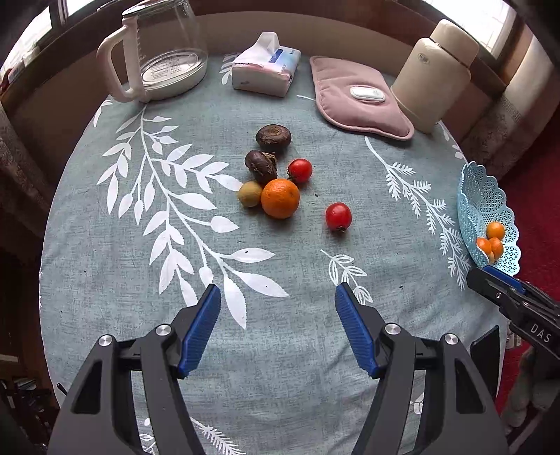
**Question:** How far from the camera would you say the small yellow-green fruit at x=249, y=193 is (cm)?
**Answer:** 21.1 centimeters

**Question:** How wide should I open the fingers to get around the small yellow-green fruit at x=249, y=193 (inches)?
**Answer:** 0.9 inches

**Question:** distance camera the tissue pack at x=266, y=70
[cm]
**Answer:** 26.1 centimeters

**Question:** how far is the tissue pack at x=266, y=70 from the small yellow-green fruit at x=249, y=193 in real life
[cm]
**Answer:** 21.2 centimeters

